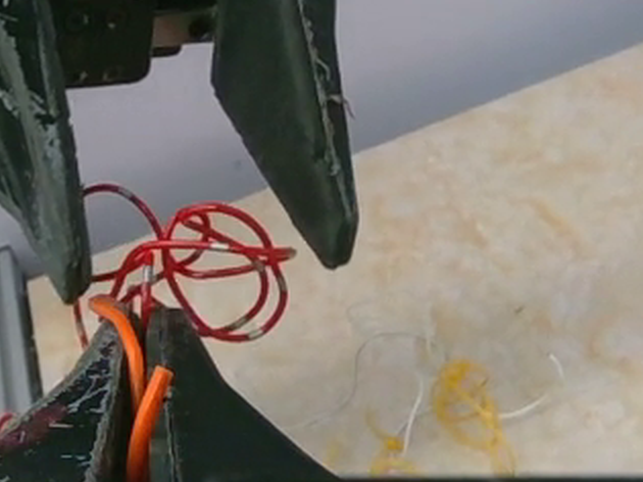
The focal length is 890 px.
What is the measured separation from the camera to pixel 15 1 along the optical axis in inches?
5.87

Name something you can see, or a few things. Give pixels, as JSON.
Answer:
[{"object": "orange strand", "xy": [141, 431]}, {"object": "red cables", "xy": [209, 262]}]

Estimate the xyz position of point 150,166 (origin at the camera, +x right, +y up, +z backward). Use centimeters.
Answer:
(-14.6, 6.3, -73.1)

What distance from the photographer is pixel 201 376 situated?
108mm

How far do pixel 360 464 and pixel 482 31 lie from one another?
1.357 feet

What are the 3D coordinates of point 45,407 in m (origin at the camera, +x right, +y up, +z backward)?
(-0.031, -0.019, -0.096)

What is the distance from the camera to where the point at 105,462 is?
0.08 metres

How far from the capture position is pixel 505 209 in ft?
2.17

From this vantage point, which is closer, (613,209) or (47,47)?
(47,47)

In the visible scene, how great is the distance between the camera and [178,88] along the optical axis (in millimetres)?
698

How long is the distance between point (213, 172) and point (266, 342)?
0.667 ft

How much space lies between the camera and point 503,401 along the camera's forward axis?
544 millimetres

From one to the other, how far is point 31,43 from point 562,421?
0.44 meters

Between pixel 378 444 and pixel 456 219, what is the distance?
0.646 feet

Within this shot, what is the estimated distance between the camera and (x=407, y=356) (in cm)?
57.9

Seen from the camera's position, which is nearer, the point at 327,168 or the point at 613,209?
the point at 327,168

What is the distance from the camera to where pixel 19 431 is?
8.8 cm

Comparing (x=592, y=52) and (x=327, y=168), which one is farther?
(x=592, y=52)
